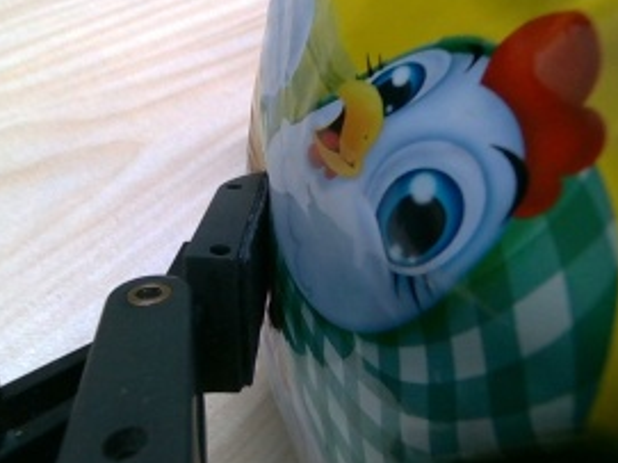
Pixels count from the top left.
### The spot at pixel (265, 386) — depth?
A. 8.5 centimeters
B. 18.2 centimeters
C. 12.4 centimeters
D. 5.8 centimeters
C. 12.4 centimeters

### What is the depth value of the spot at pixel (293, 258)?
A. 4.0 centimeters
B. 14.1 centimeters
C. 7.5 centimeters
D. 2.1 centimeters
C. 7.5 centimeters

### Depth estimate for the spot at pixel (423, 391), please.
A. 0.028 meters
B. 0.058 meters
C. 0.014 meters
B. 0.058 meters

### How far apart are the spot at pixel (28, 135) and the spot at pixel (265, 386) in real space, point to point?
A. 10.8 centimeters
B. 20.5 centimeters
A. 10.8 centimeters

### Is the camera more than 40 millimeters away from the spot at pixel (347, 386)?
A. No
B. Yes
B. Yes

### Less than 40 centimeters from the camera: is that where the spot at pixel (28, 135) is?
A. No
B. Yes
B. Yes

